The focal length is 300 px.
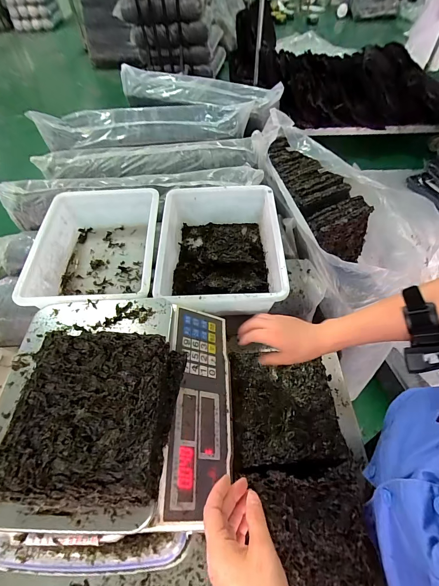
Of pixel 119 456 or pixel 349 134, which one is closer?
pixel 119 456

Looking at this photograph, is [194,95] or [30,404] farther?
[194,95]

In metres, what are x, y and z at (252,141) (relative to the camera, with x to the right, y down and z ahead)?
(0.109, -0.498, 0.994)

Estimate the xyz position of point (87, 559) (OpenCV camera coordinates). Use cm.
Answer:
(-17.9, 35.9, 40.8)

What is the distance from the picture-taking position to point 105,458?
338 mm

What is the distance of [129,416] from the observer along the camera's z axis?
1.205 feet

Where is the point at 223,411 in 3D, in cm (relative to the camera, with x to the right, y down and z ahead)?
(0.7, 18.9, 48.4)

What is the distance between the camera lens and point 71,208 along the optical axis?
820mm

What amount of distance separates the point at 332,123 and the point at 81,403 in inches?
93.62

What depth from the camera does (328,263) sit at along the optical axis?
0.608m

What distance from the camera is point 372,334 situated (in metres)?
0.416

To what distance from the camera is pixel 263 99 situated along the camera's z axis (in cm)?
116.0

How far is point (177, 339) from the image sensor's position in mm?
508

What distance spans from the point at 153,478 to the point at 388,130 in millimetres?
2644

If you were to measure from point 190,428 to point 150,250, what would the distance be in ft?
1.351

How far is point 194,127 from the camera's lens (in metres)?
1.102

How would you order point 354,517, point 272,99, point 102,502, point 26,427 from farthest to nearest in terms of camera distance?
point 272,99 → point 354,517 → point 26,427 → point 102,502

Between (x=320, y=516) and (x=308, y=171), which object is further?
(x=308, y=171)

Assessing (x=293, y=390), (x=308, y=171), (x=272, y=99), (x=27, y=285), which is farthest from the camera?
(x=272, y=99)

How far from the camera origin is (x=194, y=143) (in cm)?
104.7

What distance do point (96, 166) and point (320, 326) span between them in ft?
3.082

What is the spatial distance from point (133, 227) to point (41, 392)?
1.899 feet

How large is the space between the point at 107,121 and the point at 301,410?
1.161 metres
